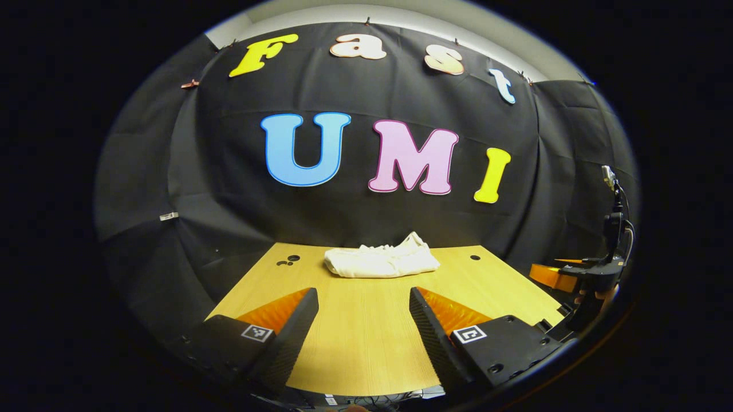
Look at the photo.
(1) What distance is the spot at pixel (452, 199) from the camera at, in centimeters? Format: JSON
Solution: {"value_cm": 76.1}
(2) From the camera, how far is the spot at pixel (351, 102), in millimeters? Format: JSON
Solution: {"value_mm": 584}
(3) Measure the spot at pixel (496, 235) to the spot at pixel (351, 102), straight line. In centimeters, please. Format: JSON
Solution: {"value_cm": 106.1}
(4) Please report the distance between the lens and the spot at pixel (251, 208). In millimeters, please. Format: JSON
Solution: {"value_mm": 703}
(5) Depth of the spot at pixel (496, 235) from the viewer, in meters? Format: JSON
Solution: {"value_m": 0.860}
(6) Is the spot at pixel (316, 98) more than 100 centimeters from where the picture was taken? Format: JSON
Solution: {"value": false}
